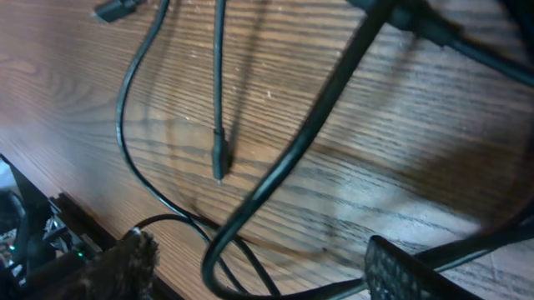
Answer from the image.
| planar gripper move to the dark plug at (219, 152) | Left by 2.7 centimetres / up by 0.2 centimetres. |
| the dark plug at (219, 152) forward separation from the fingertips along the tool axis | 7.3 centimetres. |
